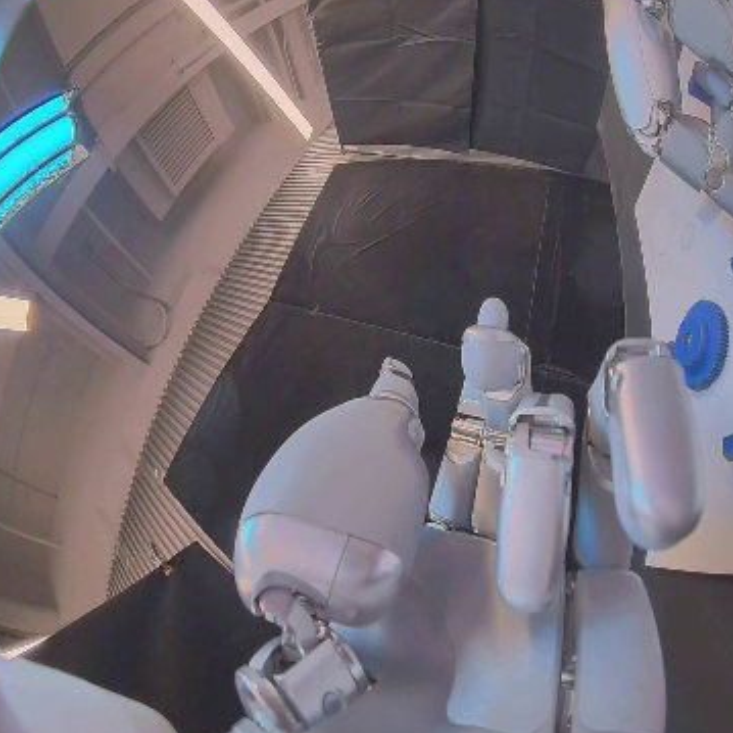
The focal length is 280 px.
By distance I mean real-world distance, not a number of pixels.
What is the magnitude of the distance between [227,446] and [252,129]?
89.35 inches

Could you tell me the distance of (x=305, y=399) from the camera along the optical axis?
0.88 metres

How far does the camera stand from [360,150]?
4.238 feet

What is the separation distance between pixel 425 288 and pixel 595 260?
58.9 centimetres

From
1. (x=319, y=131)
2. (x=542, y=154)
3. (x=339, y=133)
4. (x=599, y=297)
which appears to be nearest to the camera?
(x=599, y=297)

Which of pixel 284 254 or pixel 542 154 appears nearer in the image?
pixel 542 154

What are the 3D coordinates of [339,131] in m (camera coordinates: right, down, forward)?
(-0.165, -0.926, 1.205)

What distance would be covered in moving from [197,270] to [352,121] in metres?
1.20

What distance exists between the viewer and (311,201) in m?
1.31

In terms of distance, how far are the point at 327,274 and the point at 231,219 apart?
3.427 feet

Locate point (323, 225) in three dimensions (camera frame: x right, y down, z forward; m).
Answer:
(-0.201, -0.496, 1.176)

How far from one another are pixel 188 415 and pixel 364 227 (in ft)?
3.43

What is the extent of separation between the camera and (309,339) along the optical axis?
3.177 feet

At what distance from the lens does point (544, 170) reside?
2.862 ft

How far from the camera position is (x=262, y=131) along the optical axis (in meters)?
1.99

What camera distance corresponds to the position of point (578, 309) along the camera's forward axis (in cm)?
65.8

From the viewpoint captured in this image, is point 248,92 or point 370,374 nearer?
point 370,374

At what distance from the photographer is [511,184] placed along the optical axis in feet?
2.95

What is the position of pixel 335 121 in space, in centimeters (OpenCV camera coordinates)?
(-18.5, -94.6, 116.4)

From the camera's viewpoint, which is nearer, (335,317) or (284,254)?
(335,317)

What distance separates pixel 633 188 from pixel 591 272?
55.3cm

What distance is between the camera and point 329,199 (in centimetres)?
123.7

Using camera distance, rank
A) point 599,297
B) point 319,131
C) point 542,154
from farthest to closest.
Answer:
1. point 319,131
2. point 542,154
3. point 599,297
